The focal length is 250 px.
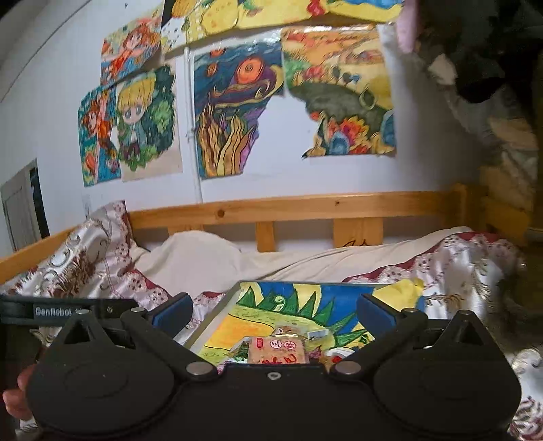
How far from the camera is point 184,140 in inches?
25.35

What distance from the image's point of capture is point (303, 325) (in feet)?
1.221

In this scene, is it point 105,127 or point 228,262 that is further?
point 105,127

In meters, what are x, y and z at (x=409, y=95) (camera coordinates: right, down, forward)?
(0.327, -0.338, 0.486)

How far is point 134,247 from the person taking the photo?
0.623 m

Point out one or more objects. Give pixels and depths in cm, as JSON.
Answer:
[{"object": "tan rice-cracker packet", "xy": [277, 349], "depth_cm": 29.3}]

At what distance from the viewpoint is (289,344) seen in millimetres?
307

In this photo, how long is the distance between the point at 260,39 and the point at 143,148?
467mm

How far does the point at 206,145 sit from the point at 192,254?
0.294 m

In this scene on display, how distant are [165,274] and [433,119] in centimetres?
74.7

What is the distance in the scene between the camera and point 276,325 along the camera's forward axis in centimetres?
41.5

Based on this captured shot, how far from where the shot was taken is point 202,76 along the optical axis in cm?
57.9

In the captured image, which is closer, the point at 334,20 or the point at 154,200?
the point at 334,20

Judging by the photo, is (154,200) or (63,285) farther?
(154,200)

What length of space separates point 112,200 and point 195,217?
393 millimetres

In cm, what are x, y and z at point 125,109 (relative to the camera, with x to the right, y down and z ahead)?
(-48.5, -40.7, 65.0)

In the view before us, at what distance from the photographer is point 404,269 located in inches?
16.75

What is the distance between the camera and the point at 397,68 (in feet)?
1.542
